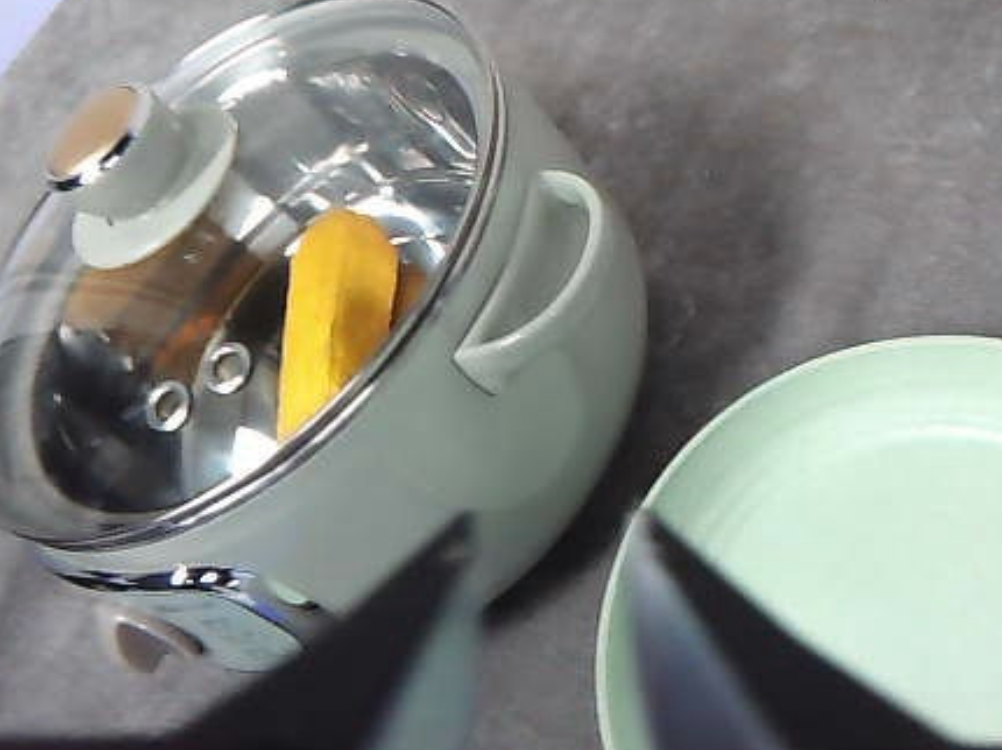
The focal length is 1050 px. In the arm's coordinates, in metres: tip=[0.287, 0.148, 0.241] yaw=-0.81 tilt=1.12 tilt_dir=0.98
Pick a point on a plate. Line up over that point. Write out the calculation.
Plate: at (958, 574)
Spot straight below the gripper: below the picture
Offset right in the picture ≈ 0.042 m
Offset up in the picture ≈ 0.089 m
Picture right, in the arm's axes = (cos(yaw), sin(yaw)) = (cos(-0.81), sin(-0.81)) = (0.689, -0.724)
Picture up, in the arm's axes = (-sin(yaw), cos(yaw)) = (0.724, 0.689)
Move = offset right × picture right + offset up × picture up = 0.042 × (0.689, -0.724) + 0.089 × (0.724, 0.689) = (0.093, 0.031) m
Goal = tip + move = (0.287, 0.148) + (0.093, 0.031) = (0.380, 0.179) m
Distance to move = √(0.093² + 0.031²) = 0.098 m
Lined up to begin with (within 0.02 m)? 0.098 ≥ 0.02, so no
